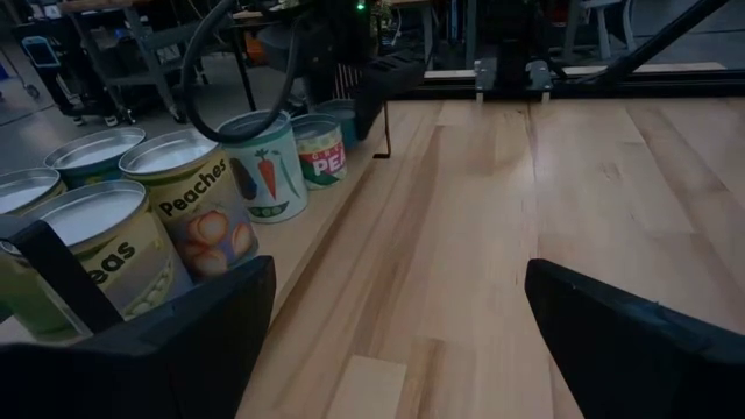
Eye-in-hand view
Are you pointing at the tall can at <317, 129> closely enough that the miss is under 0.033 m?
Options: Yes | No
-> No
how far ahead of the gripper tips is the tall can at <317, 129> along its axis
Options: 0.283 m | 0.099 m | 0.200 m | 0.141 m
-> 0.283 m
